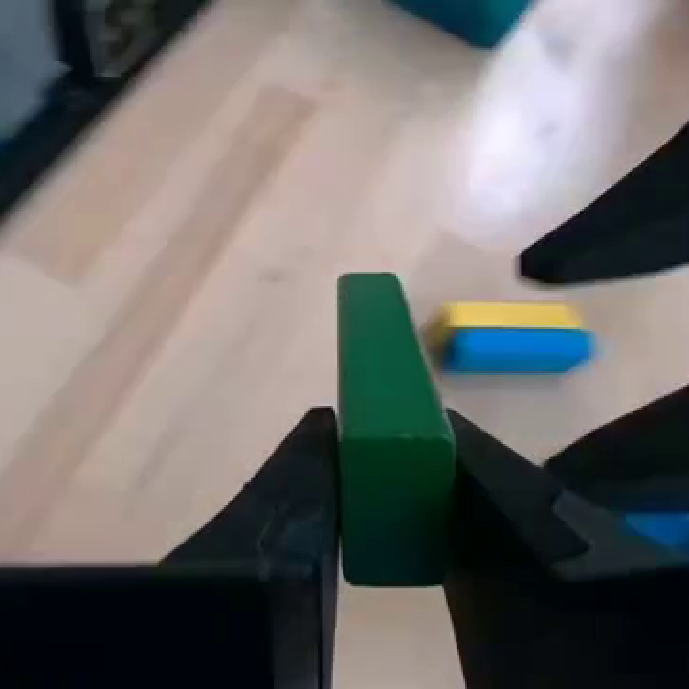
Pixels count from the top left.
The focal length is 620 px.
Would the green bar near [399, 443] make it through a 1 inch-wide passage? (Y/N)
Y

